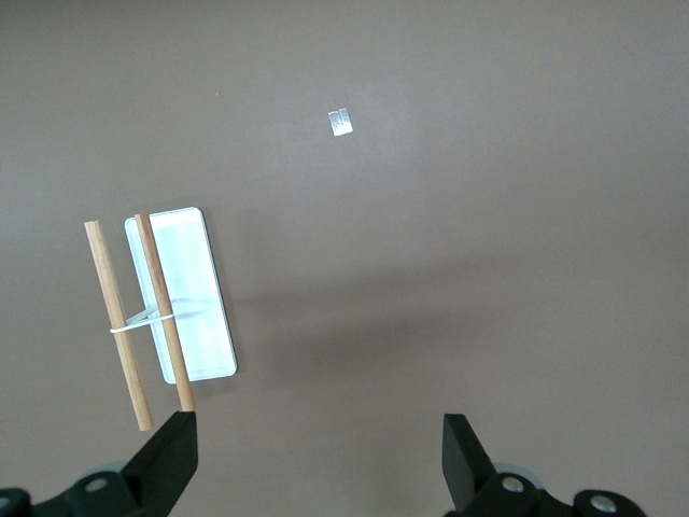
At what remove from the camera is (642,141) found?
0.526m

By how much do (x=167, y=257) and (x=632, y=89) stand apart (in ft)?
2.095

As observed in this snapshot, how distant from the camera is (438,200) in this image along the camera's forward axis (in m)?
0.546

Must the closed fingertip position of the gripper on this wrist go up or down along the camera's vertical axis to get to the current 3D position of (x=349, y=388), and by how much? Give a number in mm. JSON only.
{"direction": "down", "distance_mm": 117}

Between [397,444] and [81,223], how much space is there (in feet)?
1.787

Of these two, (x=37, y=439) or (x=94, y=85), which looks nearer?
(x=94, y=85)

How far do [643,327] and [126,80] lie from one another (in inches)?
30.06

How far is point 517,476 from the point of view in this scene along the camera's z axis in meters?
0.106

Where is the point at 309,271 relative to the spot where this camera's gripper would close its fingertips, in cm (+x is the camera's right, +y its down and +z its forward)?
(-4.2, -5.0, 40.4)

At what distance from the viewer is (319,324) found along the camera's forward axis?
581 mm

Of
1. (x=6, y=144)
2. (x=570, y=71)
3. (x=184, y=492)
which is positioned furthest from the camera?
(x=184, y=492)

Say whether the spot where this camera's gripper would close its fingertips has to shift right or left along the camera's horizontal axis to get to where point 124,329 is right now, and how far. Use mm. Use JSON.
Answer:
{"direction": "left", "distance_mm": 231}

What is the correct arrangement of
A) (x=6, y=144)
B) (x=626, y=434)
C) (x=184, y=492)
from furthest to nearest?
(x=184, y=492)
(x=626, y=434)
(x=6, y=144)

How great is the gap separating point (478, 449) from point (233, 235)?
49.0 centimetres

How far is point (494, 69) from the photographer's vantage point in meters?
0.516

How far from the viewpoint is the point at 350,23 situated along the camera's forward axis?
0.512 metres

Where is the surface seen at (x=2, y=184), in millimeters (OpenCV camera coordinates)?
(-469, -106, 562)

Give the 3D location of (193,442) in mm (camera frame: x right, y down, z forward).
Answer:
(-55, 64, 148)

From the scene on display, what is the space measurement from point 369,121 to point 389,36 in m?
0.104

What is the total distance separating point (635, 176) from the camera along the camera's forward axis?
53.3 cm

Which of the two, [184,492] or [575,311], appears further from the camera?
[184,492]

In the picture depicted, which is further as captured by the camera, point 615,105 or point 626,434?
point 626,434

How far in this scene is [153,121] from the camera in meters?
0.541

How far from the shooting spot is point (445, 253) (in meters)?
0.558

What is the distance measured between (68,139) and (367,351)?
0.493 meters

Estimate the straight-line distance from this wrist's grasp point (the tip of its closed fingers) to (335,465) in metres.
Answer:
0.514

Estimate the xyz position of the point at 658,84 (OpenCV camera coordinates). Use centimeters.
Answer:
(38.5, -22.1, 51.3)
